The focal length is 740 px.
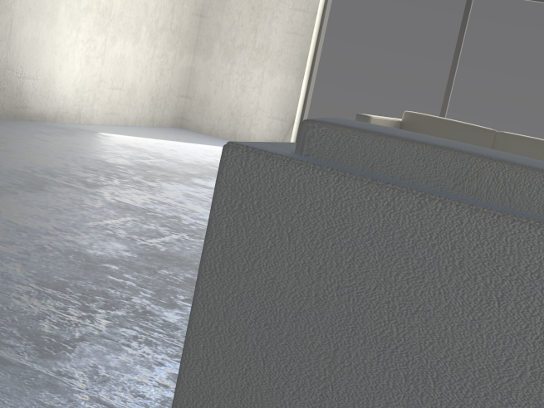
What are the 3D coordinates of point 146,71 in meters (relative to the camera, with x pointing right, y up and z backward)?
(-1.10, 1.17, -6.53)

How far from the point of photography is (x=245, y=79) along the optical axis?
687cm

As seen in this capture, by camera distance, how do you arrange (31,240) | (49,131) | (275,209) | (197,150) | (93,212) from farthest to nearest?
1. (197,150)
2. (49,131)
3. (93,212)
4. (31,240)
5. (275,209)

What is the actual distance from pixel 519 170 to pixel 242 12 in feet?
20.2

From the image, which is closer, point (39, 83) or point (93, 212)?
point (93, 212)

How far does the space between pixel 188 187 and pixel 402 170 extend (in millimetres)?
3099

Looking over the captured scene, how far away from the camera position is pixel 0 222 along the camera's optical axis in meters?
2.64

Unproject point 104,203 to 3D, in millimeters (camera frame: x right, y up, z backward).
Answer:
(-732, 3, -3265)

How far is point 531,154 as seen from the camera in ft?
13.5

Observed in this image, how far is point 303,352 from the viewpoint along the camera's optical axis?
105 centimetres

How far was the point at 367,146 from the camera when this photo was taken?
3.46 ft

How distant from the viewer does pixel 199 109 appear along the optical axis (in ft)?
23.3

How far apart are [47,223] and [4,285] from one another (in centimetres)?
74

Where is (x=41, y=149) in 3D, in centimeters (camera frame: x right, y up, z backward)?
(-133, 32, -433)

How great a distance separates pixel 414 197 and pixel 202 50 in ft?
20.7

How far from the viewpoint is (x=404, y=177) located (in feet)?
3.40

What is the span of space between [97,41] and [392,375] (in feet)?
17.5

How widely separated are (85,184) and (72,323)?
5.97 ft

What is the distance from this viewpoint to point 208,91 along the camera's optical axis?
23.1 ft

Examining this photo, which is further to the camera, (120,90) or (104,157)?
(120,90)

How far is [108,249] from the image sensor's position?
101 inches

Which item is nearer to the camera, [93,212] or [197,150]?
[93,212]

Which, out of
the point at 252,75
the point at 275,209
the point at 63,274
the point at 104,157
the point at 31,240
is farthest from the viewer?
the point at 252,75
